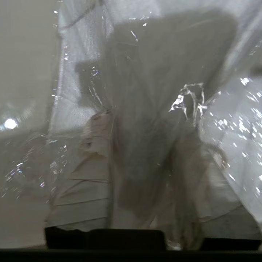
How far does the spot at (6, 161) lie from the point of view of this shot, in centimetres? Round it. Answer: approximately 41 cm
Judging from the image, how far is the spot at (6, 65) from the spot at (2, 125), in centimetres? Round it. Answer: approximately 10 cm
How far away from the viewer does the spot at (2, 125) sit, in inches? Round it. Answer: approximately 15 in
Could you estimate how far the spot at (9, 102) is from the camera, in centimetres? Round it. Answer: approximately 37 cm
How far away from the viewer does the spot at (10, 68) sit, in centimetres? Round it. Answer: approximately 36 cm
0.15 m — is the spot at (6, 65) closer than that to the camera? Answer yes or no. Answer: no
